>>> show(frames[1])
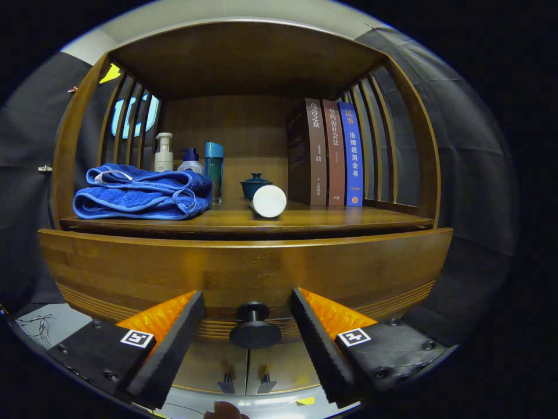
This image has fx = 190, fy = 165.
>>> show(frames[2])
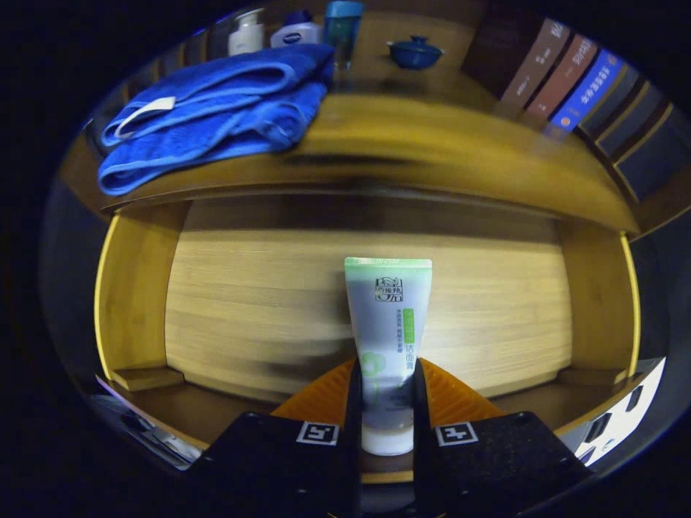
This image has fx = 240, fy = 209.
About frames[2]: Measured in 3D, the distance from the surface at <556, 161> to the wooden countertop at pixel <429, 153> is 13 cm.
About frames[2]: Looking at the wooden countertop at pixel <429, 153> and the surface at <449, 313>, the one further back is the surface at <449, 313>.
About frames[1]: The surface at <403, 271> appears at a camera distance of 17 cm.
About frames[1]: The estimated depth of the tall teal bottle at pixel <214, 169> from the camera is 36 cm.
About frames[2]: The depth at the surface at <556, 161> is 13 cm.
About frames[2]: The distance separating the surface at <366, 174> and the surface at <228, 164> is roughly 9 cm.
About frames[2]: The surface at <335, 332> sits 21 cm from the camera.
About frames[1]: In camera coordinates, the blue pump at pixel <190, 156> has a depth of 38 cm.
